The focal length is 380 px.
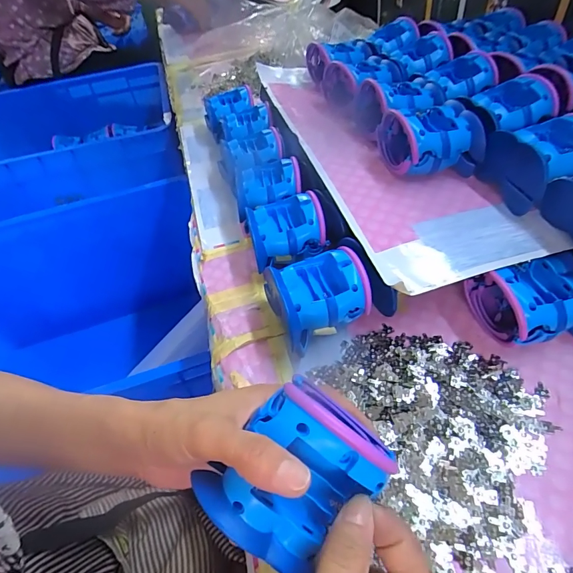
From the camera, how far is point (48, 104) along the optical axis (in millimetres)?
1294

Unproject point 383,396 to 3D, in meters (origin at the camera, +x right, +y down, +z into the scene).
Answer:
(0.083, 0.095, 0.331)

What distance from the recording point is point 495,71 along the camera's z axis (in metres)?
0.495

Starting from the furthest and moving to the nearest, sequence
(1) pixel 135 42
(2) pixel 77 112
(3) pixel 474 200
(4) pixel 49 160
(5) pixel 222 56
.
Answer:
(1) pixel 135 42, (2) pixel 77 112, (5) pixel 222 56, (4) pixel 49 160, (3) pixel 474 200

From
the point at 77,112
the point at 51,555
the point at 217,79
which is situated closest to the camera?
the point at 51,555

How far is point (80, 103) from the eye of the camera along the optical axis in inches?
50.04

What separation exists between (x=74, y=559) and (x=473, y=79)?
2.273 ft

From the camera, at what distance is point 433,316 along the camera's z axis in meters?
0.395

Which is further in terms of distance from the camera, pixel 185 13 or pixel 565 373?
pixel 185 13

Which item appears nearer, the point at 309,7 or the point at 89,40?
the point at 309,7

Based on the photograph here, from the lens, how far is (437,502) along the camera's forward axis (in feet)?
0.926

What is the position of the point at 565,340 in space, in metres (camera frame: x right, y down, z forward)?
(0.265, 0.052, 0.365)

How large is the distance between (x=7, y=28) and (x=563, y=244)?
154.8 cm

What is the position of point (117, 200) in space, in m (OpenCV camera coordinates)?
(-0.359, -0.183, 0.817)

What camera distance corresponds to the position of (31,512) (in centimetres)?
35.8

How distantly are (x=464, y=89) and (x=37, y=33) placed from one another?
1336 millimetres

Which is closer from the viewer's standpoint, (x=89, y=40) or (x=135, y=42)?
(x=89, y=40)

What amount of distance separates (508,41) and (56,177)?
92.9cm

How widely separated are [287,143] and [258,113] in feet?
0.467

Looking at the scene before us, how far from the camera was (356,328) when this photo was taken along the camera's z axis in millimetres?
392

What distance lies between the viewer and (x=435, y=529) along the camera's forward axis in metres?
0.272

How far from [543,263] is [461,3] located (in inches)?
32.66

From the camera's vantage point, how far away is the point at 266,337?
393 millimetres
